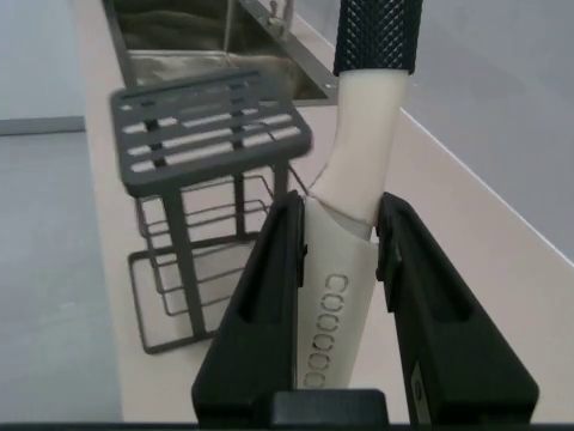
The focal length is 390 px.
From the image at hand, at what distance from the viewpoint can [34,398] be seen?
988 millimetres

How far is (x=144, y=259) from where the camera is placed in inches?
16.46

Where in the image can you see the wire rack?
(202, 205)

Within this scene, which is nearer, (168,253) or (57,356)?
(168,253)

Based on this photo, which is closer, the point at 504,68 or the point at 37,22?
the point at 504,68

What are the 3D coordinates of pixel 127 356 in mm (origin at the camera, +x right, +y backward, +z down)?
(-141, -353, 124)

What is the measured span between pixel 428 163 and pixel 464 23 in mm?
284

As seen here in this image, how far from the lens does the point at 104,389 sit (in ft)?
3.318

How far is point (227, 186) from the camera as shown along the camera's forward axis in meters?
0.494

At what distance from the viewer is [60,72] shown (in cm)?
151.3

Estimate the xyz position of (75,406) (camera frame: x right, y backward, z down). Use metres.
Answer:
(-0.514, -0.979, 0.466)

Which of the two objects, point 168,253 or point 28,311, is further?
point 28,311

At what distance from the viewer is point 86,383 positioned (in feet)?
3.342

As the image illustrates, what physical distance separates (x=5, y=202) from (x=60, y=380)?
73.5 cm

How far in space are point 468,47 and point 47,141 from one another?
64.95 inches

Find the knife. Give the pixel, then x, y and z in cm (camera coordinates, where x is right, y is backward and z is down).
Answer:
(344,228), at (1.7, -11.6, 0.4)

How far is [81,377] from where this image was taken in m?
1.028

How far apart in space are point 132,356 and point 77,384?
829mm

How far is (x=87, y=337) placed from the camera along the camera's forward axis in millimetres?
1105
